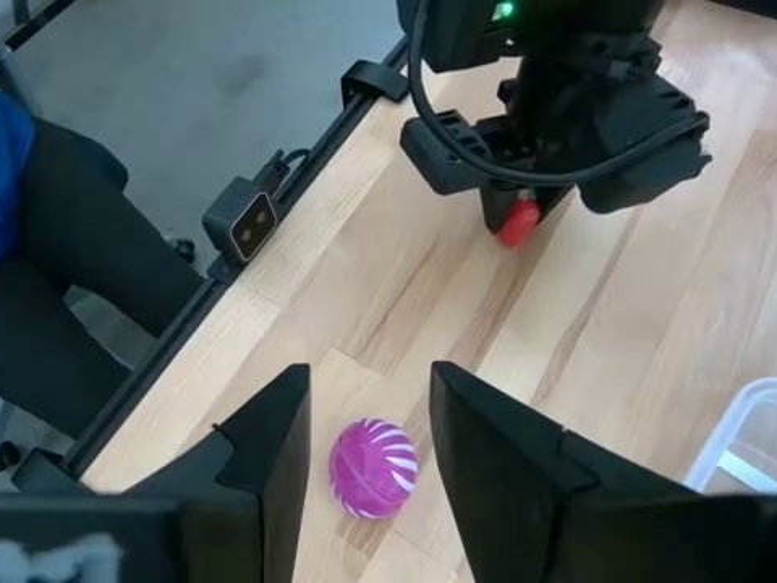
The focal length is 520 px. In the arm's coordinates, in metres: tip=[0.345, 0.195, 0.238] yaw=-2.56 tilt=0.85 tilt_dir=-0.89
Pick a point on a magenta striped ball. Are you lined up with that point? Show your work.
Magenta striped ball: at (374, 463)
Spot straight below the gripper: (377, 497)
Gap right in the image ≈ -0.001 m
Gap up in the image ≈ 0.017 m
Image right, in the arm's axes = (cos(yaw), sin(yaw)) = (cos(-2.56), sin(-2.56)) = (-0.836, -0.549)
Image up, in the arm's axes = (-sin(yaw), cos(yaw)) = (0.549, -0.836)
Move = gap right × image right + gap up × image up = -0.001 × (-0.836, -0.549) + 0.017 × (0.549, -0.836) = (0.010, -0.014) m
New position = tip + move = (0.345, 0.195) + (0.010, -0.014) = (0.355, 0.181) m
Distance to move = √(0.010² + (-0.014)²) = 0.017 m
Lined up (within 0.02 m)? 0.017 < 0.02, so yes
